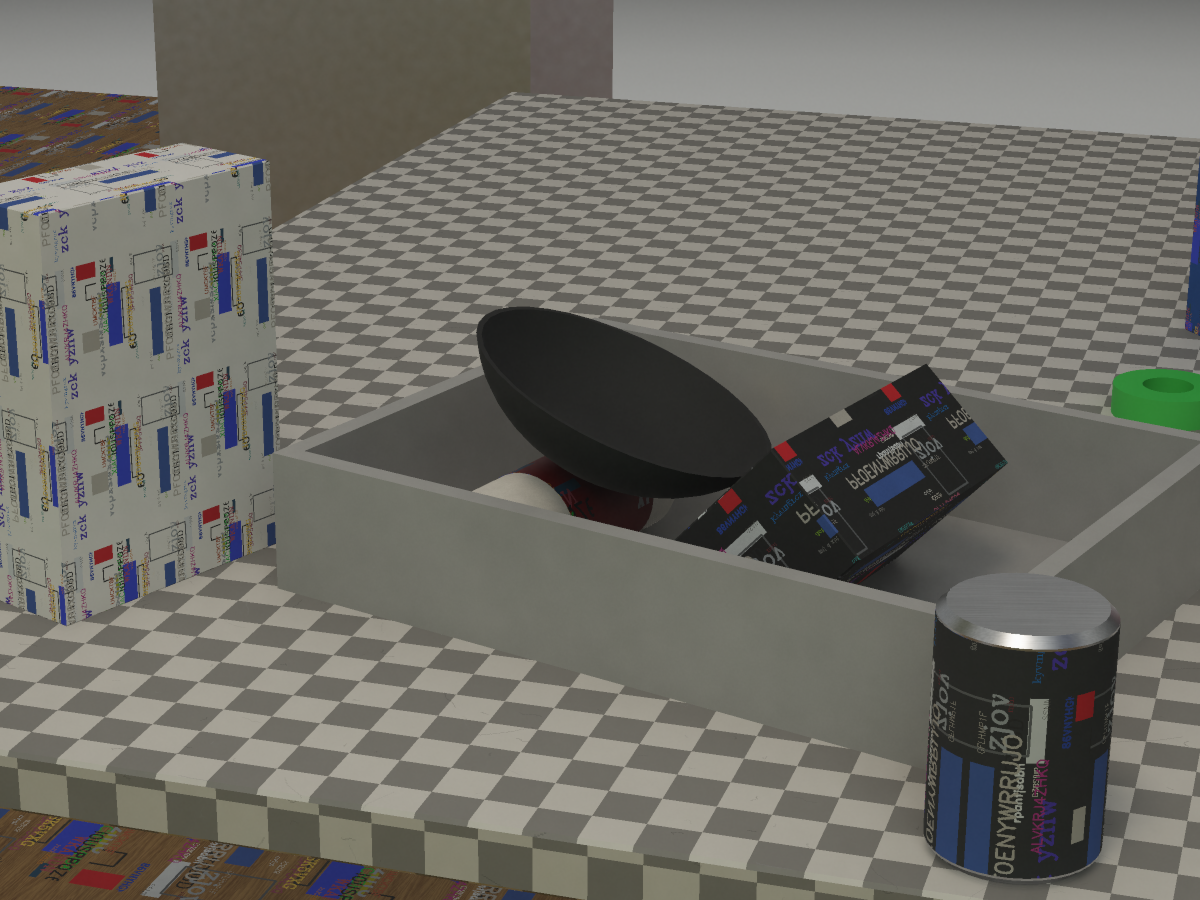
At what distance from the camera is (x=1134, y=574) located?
4.037ft

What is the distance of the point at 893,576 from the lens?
1.33 m

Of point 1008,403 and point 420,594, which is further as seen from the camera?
point 1008,403

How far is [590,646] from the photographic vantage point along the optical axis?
47.54 inches

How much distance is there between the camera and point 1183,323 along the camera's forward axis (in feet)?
5.87

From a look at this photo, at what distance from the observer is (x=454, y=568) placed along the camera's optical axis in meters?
1.24

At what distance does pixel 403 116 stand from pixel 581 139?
19.79 inches

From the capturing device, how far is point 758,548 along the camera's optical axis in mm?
1197

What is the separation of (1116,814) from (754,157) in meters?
1.28

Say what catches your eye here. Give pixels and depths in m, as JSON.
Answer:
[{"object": "bowl", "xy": [616, 405], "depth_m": 1.366}]

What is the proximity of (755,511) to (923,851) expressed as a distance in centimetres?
20.9

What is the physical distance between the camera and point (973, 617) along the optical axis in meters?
1.00

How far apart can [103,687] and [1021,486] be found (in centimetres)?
51.2

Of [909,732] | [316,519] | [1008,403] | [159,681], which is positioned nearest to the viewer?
[909,732]

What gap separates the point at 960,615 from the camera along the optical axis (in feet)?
3.30

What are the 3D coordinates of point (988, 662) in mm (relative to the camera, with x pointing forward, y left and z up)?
(992, -153, -84)

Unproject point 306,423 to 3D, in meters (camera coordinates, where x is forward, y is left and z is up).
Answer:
(1.566, 0.183, 0.016)

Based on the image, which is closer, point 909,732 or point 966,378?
point 909,732
